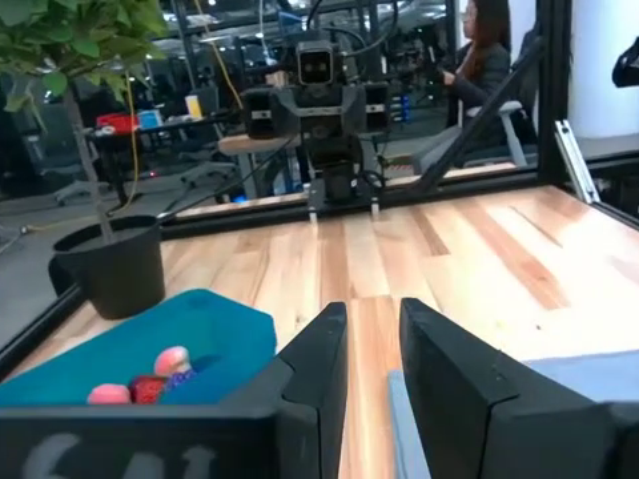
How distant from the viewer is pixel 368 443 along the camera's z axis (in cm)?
29.9

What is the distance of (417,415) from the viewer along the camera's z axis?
88mm

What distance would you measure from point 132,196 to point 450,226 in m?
4.53

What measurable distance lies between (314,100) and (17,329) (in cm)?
266.8

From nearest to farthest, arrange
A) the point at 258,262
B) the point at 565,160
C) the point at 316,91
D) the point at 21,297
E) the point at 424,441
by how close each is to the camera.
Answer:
the point at 424,441 < the point at 316,91 < the point at 258,262 < the point at 565,160 < the point at 21,297

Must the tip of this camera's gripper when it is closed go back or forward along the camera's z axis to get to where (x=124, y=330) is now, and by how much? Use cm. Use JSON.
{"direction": "forward", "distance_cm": 26.3}

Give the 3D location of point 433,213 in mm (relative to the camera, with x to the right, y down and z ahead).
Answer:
(191, -43, 716)

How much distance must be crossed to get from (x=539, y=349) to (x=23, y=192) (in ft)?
19.20

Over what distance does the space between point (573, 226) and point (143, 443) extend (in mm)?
662

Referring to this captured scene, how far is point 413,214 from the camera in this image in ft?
2.37

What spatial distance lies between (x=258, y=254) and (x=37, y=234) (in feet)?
14.69

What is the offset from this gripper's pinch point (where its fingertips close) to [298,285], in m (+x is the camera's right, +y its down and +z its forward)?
(-0.039, 0.038, 0.438)

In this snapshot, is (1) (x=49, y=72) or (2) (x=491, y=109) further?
(2) (x=491, y=109)

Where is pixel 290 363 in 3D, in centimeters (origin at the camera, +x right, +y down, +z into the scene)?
(-0.5, 2.0, 7.1)

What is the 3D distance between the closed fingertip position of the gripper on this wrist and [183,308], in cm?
33.6

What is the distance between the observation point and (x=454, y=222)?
26.10 inches

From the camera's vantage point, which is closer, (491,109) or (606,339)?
(606,339)

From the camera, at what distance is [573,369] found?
1.087ft

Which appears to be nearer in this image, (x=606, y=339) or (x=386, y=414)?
(x=386, y=414)

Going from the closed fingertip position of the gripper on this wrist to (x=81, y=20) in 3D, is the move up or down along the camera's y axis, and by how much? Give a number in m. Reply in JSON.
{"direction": "up", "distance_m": 0.223}

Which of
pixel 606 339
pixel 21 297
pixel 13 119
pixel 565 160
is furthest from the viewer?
pixel 13 119

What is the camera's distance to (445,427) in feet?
0.24

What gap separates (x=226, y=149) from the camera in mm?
2119

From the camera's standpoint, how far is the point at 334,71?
56.1 centimetres

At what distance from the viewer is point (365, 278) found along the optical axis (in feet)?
1.75

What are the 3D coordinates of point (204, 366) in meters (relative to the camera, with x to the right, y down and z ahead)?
(-0.108, 0.120, 0.407)

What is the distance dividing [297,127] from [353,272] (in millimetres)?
196
